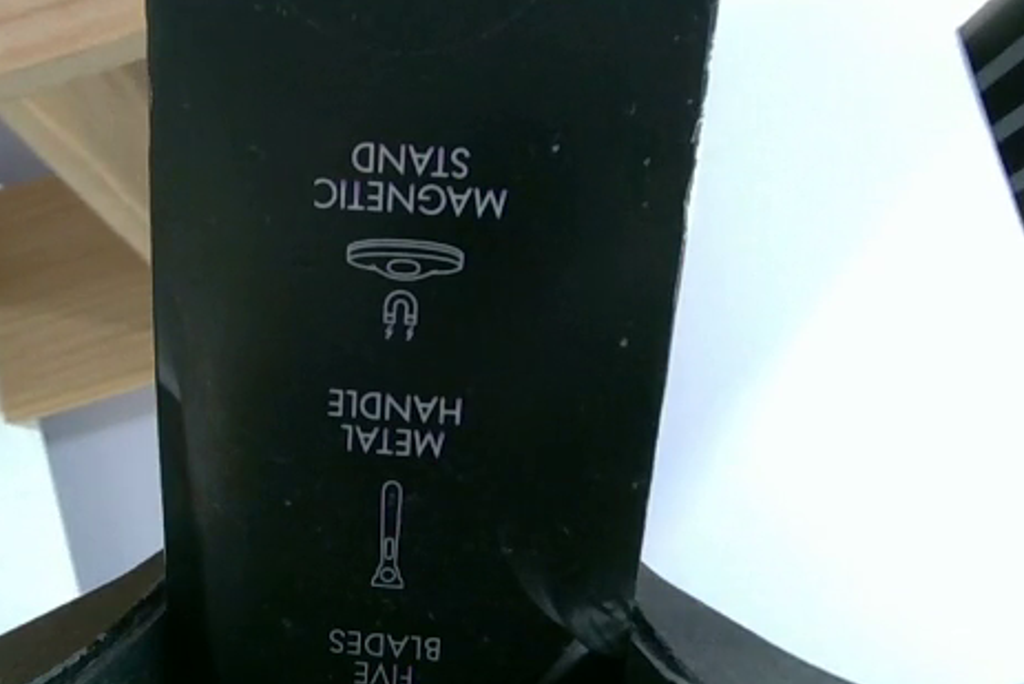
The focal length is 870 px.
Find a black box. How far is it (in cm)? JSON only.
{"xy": [430, 91], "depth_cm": 8.1}
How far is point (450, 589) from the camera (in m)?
0.093
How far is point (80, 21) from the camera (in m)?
0.321
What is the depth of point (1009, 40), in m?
2.003
